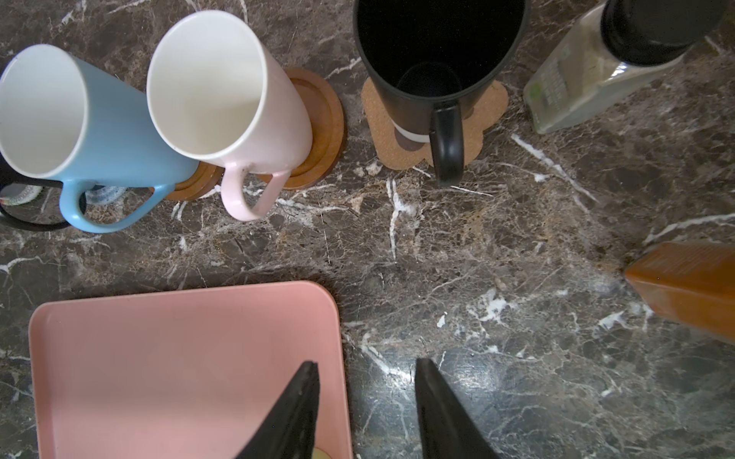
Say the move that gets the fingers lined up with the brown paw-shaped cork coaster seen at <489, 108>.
Right 10.8cm, then up 7.4cm.
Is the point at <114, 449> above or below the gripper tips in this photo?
Below.
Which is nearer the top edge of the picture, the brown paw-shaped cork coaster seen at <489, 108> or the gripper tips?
The brown paw-shaped cork coaster seen at <489, 108>.
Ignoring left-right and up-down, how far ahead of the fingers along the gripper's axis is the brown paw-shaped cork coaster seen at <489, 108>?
17.9cm.
